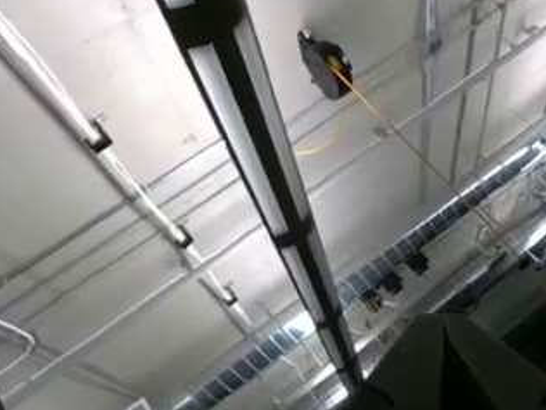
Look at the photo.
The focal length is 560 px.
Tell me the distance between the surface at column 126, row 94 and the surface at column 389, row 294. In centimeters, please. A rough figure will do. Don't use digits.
three hundred twenty centimetres
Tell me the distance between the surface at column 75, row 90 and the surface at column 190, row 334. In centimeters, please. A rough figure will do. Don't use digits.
two hundred fifteen centimetres
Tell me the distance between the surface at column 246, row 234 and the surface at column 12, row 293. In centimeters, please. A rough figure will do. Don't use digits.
one hundred twenty-seven centimetres
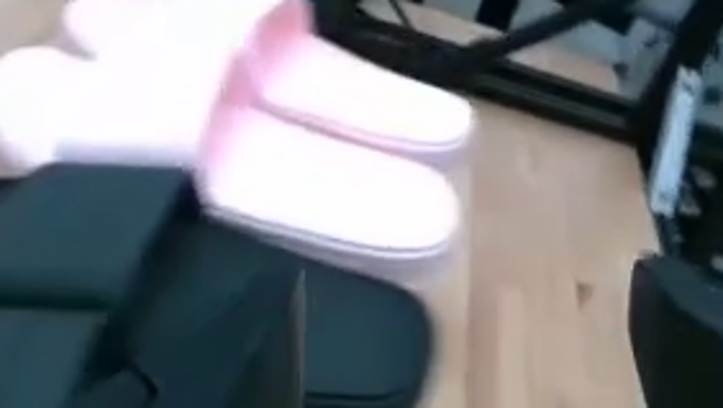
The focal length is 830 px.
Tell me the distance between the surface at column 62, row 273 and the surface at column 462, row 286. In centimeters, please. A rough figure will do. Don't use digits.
forty-one centimetres
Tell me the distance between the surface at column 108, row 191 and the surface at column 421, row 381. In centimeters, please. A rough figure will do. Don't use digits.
fifteen centimetres
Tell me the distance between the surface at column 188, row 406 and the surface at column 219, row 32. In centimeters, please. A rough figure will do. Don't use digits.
forty centimetres
